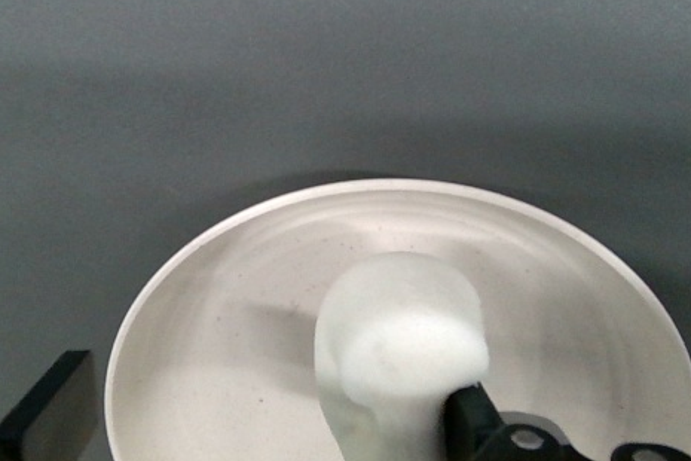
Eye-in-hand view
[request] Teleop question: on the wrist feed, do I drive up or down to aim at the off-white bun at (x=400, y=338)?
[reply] Up
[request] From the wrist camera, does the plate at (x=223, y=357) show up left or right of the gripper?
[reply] Left
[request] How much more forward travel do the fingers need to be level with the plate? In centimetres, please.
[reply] 5.6 centimeters
